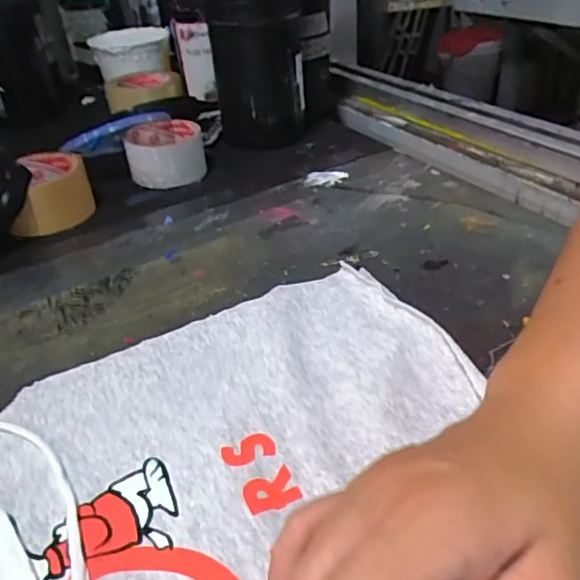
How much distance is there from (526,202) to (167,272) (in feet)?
1.17

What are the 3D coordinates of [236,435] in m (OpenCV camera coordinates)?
(-0.029, 0.079, 0.300)

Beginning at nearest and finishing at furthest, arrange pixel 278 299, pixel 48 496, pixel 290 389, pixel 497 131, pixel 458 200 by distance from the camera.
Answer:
pixel 48 496 → pixel 290 389 → pixel 278 299 → pixel 458 200 → pixel 497 131

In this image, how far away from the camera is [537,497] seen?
0.18m

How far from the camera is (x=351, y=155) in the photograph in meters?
0.62

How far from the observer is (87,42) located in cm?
87.2

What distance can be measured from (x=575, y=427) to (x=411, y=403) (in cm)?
10.4

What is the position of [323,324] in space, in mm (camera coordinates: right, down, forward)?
(23, 24, 376)

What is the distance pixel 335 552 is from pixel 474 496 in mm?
49

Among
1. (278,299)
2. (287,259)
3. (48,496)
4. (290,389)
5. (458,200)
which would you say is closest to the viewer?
(48,496)

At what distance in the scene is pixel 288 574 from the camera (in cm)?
19.3

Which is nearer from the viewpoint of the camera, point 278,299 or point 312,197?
point 278,299

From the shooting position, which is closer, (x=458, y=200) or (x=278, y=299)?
(x=278, y=299)

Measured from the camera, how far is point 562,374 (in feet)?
0.74

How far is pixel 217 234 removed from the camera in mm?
503

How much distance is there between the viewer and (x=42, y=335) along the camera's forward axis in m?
0.40

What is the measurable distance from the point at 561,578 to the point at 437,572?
4.2cm

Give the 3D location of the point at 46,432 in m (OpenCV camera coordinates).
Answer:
(-0.137, 0.080, 0.309)

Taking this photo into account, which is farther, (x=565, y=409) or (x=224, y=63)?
(x=224, y=63)

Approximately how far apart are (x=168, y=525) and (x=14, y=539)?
0.235 feet

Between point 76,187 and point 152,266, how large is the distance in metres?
0.13

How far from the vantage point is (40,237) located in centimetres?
51.9

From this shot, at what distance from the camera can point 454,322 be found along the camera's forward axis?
14.85 inches
